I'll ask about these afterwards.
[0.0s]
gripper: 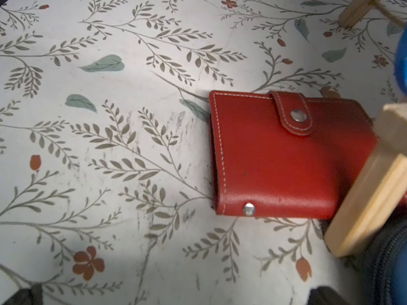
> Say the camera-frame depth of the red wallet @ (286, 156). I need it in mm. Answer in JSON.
{"estimate_mm": 156}
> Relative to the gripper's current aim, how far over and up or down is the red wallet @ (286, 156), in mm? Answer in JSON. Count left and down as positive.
{"left_mm": -65, "down_mm": -11}
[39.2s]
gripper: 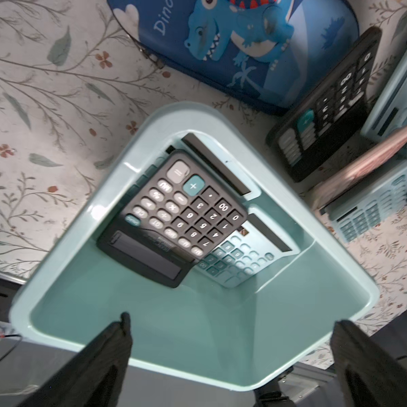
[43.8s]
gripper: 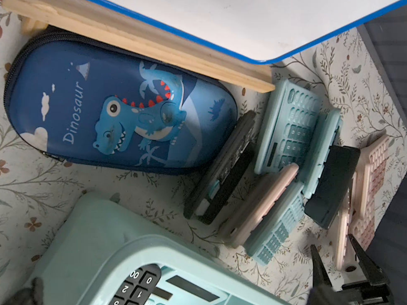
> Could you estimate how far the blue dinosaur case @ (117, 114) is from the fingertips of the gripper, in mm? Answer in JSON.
{"estimate_mm": 176}
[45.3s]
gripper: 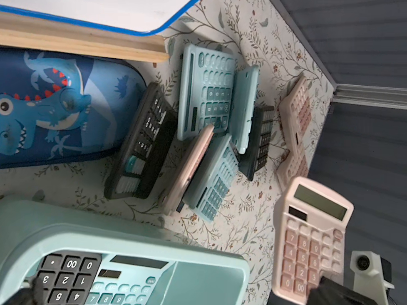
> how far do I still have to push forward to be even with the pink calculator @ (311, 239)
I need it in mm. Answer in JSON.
{"estimate_mm": 207}
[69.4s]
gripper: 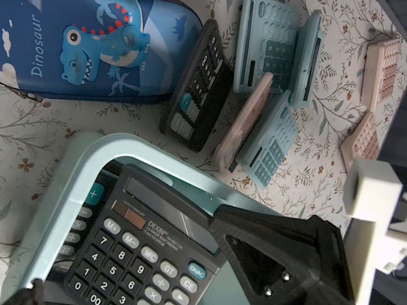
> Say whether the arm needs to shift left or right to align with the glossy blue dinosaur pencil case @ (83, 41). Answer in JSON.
{"estimate": "left"}
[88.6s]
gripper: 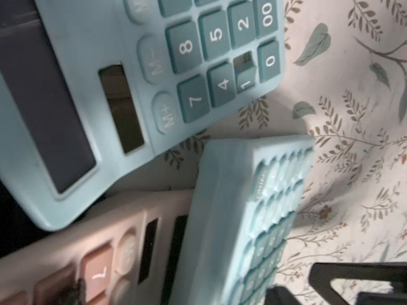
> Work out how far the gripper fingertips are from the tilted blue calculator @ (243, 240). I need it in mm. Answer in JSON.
{"estimate_mm": 44}
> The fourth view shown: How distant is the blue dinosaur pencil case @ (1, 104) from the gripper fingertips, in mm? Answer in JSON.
{"estimate_mm": 213}
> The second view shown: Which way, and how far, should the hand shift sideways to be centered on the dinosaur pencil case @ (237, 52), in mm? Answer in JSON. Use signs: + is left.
{"left_mm": -9}
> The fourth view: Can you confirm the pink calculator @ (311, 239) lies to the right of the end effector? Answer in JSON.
{"estimate": true}
